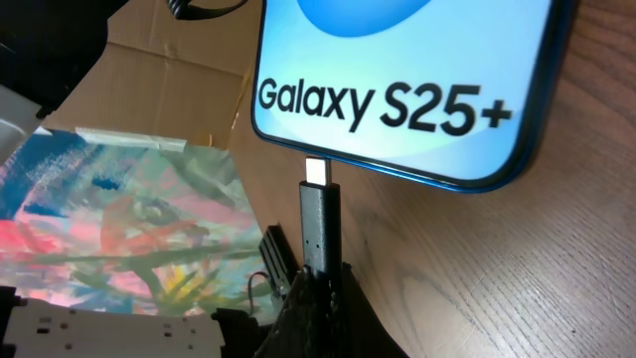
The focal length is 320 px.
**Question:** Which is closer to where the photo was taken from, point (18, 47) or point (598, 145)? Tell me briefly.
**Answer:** Looks like point (18, 47).

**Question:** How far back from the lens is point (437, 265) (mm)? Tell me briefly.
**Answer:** I'd estimate 323 millimetres.

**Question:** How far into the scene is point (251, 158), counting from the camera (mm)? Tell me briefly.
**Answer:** About 720 millimetres.

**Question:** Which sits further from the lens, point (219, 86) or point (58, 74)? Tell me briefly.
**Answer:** That's point (219, 86).

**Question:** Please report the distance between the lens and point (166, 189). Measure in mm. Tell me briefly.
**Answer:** About 901 millimetres from the camera.

